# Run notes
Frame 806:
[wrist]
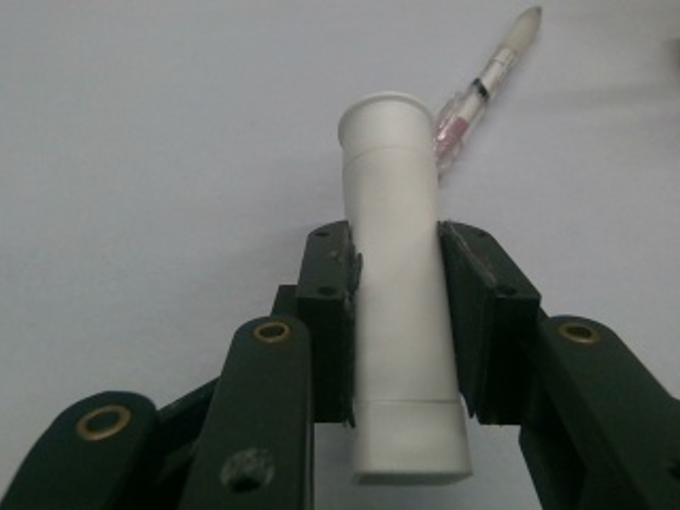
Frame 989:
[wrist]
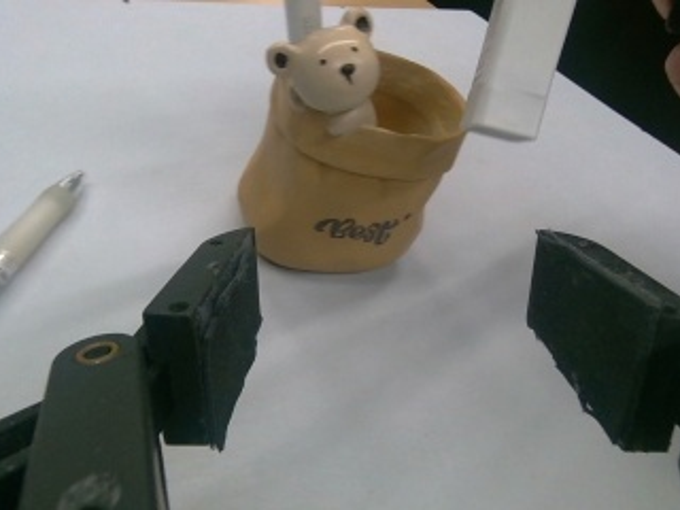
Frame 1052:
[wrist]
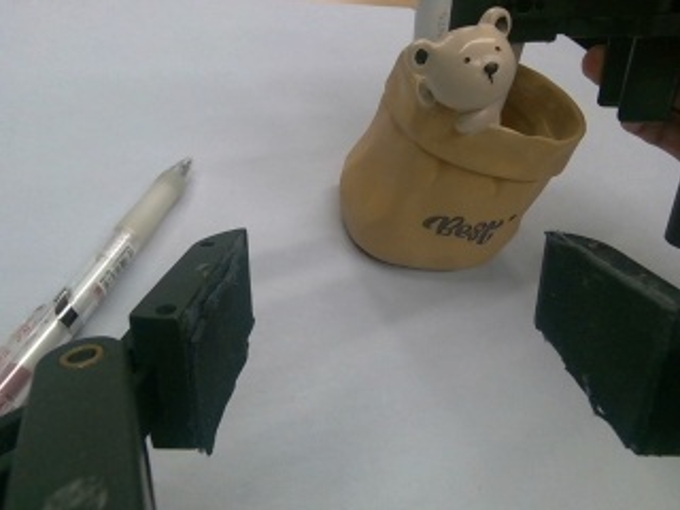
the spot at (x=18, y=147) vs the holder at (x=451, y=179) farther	the spot at (x=18, y=147)
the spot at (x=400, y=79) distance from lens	17.1 cm
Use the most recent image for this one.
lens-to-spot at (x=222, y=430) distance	14.4 cm
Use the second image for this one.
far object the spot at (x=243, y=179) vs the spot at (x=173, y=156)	the spot at (x=173, y=156)
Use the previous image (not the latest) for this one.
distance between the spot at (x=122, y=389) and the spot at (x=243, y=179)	15.4 cm
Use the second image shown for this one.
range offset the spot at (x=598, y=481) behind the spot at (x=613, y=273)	9.5 cm
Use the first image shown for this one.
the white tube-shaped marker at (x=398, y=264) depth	8.9 cm
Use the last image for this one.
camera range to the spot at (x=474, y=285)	21.6 cm
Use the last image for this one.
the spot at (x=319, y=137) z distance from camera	26.3 cm
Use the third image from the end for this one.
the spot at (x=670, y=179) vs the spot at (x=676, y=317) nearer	the spot at (x=676, y=317)
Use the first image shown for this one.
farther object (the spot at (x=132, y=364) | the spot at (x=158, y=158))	the spot at (x=158, y=158)
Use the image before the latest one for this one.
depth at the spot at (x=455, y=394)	18.6 cm
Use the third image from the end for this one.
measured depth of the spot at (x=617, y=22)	24.0 cm
